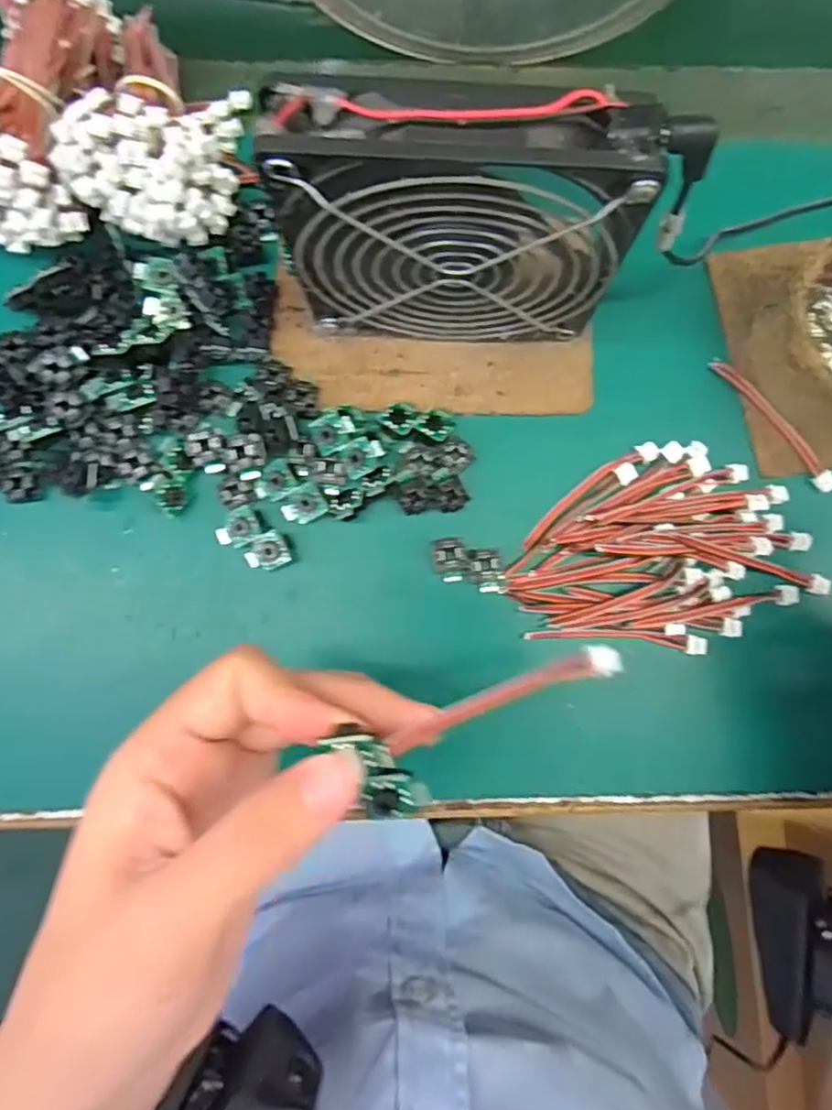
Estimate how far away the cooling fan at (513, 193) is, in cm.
24.0
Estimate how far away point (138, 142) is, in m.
0.26
